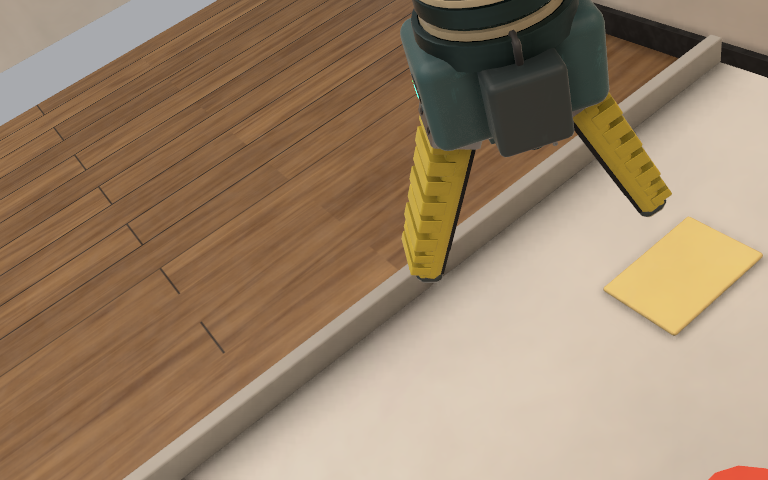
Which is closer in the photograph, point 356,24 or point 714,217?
point 714,217

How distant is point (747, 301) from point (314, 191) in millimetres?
1685

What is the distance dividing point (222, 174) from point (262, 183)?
0.169 metres

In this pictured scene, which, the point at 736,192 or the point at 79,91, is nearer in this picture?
the point at 736,192

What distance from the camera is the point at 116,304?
1989 mm

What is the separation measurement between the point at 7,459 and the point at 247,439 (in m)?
1.482

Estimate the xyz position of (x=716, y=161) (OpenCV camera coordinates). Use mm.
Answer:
(257, -61, 569)

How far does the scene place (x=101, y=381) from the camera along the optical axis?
71.02 inches

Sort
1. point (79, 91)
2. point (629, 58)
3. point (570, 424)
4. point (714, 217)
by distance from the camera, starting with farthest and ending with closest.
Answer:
point (79, 91), point (629, 58), point (714, 217), point (570, 424)

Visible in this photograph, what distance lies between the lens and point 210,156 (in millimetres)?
2370

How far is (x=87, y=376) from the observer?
6.001 ft

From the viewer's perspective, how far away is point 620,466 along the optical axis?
1.393 feet

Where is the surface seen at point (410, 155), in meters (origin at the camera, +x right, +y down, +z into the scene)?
(0.075, -0.240, 2.089)

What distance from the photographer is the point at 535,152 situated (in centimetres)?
195.1

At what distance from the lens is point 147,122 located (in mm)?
2638

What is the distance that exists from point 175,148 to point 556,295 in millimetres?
2134

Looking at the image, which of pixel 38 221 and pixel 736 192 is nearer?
pixel 736 192

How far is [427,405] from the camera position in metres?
0.488

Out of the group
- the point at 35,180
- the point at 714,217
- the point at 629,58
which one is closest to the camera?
the point at 714,217

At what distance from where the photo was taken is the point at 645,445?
42.9 cm

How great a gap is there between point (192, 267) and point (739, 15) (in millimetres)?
1555

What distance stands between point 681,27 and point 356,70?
102.5 cm

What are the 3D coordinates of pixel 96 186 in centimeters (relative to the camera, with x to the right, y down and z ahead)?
(-94.9, -17.7, 243.3)
